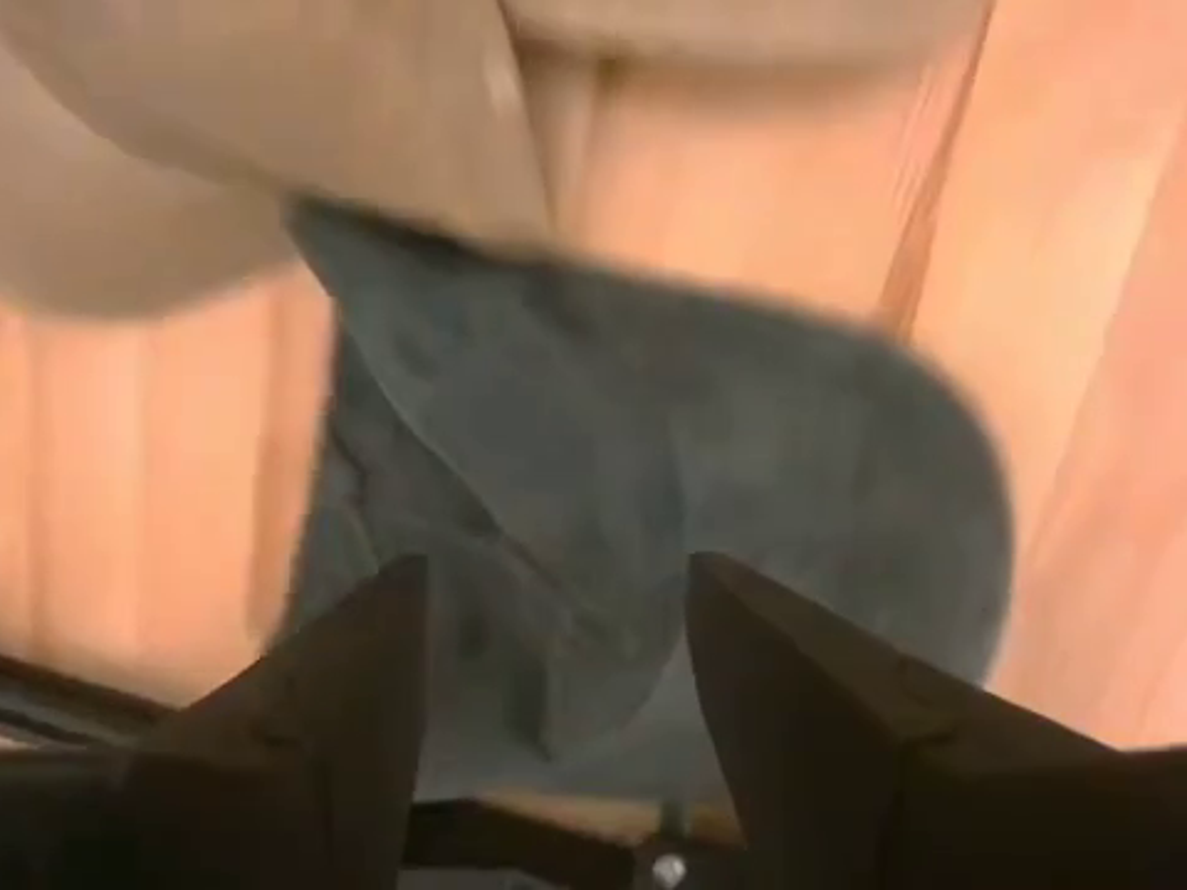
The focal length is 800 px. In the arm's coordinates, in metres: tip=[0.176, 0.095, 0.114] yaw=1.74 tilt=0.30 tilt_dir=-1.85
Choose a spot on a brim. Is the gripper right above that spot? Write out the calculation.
Brim: pixel (82, 231)
Going straight down, the gripper lands at: (645, 430)
Offset right in the picture: about -0.187 m
Offset up in the picture: about 0.053 m
Picture right, in the arm's axes = (cos(yaw), sin(yaw)) = (cos(1.74), sin(1.74)) = (-0.168, 0.986)
Picture up, in the arm's axes = (-sin(yaw), cos(yaw)) = (-0.986, -0.168)
Move = offset right * picture right + offset up * picture up = -0.187 * (-0.168, 0.986) + 0.053 * (-0.986, -0.168) = (-0.021, -0.193) m
New position = tip + move = (0.176, 0.095) + (-0.021, -0.193) = (0.155, -0.098) m
Distance to move = sqrt((-0.021)^2 + (-0.193)^2) = 0.194 m
Lined up (within 0.02 m)? 0.194 >= 0.02, so no
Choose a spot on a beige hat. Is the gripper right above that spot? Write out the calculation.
Beige hat: pixel (82, 137)
Going straight down, the gripper lands at: (645, 430)
Offset right in the picture: about -0.182 m
Offset up in the picture: about 0.082 m
Picture right, in the arm's axes = (cos(yaw), sin(yaw)) = (cos(1.74), sin(1.74)) = (-0.168, 0.986)
Picture up, in the arm's axes = (-sin(yaw), cos(yaw)) = (-0.986, -0.168)
Move = offset right * picture right + offset up * picture up = -0.182 * (-0.168, 0.986) + 0.082 * (-0.986, -0.168) = (-0.050, -0.193) m
New position = tip + move = (0.176, 0.095) + (-0.050, -0.193) = (0.126, -0.098) m
Distance to move = sqrt((-0.050)^2 + (-0.193)^2) = 0.199 m
Lined up (within 0.02 m)? 0.199 >= 0.02, so no
